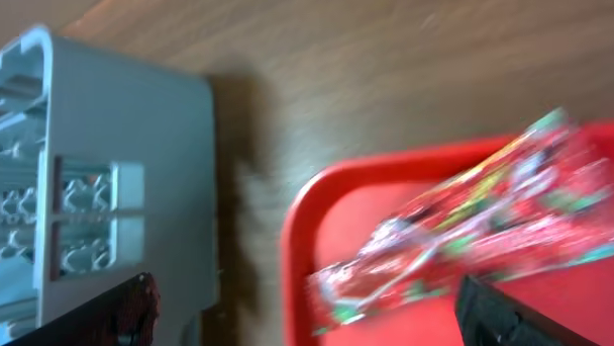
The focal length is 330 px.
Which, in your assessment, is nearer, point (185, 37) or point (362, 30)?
point (362, 30)

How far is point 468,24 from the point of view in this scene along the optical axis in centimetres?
15.9

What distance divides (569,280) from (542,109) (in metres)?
0.072

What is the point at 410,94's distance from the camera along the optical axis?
0.171 m

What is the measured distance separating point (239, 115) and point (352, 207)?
0.108 metres

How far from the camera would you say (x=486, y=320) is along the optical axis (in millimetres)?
80

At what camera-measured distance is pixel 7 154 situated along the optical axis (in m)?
0.317

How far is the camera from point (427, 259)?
5.79 inches

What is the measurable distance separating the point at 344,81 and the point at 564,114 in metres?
0.106

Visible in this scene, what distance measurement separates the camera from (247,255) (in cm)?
22.2

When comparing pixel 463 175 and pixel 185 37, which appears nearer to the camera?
pixel 463 175

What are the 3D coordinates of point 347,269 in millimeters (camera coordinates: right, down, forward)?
(21, 51, 172)

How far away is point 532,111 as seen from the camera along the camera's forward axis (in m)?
0.143

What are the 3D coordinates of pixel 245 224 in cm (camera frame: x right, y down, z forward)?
(-4.2, 3.5, 22.4)

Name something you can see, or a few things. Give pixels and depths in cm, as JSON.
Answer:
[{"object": "red wrapper", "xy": [472, 206], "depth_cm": 13.8}]

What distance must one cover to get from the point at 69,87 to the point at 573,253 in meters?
0.238

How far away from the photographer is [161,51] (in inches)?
11.29

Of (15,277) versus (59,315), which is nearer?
(59,315)
